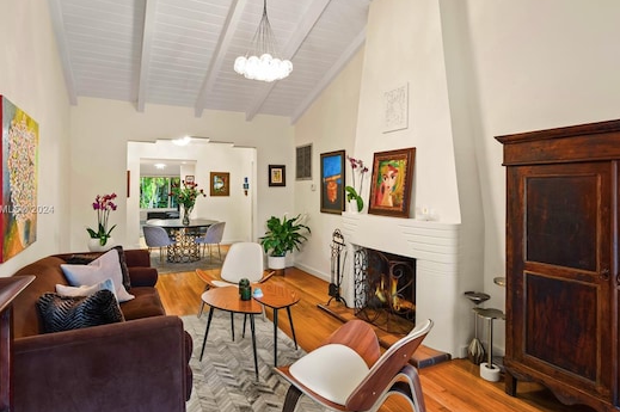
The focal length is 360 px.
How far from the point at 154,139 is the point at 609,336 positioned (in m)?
5.59

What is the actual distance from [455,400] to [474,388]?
27 centimetres

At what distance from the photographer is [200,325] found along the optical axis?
373 cm

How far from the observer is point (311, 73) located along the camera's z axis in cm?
539

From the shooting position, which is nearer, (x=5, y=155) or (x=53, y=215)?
(x=5, y=155)

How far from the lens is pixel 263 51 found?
15.7ft

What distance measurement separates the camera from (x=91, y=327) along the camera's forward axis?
1.61 meters

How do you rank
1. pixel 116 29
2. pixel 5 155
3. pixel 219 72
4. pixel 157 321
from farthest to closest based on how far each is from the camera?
pixel 219 72, pixel 116 29, pixel 5 155, pixel 157 321

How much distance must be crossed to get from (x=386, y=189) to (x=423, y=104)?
890 millimetres

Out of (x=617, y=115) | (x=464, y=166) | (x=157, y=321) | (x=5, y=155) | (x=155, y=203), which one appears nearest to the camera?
(x=157, y=321)

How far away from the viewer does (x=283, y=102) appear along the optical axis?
598 cm

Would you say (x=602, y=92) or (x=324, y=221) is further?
(x=324, y=221)

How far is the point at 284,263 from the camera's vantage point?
6.23 m

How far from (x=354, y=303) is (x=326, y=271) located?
1.48m

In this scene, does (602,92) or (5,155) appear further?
(602,92)

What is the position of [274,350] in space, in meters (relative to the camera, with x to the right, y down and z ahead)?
(-0.31, 1.24, 3.06)

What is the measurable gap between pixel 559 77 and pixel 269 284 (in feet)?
9.24

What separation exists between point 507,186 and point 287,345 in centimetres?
222

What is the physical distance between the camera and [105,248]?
13.9ft

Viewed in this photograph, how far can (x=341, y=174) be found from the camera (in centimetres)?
528

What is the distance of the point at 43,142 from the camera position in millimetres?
3174

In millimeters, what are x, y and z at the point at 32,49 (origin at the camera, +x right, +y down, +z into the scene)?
(-2237, -1262, 2764)

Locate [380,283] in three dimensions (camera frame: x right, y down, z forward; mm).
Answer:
(770, 863, 4065)
